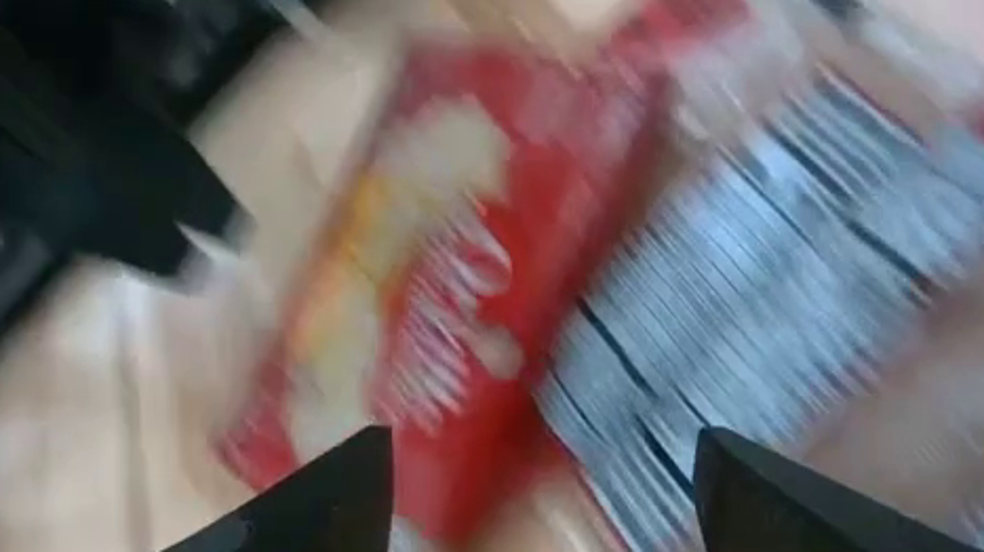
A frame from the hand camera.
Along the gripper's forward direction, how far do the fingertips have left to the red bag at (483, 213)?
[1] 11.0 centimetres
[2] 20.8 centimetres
[1] 11.0 centimetres
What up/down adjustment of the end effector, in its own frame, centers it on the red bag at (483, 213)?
1.9 centimetres up
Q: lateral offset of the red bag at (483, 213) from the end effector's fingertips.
1.0 centimetres left
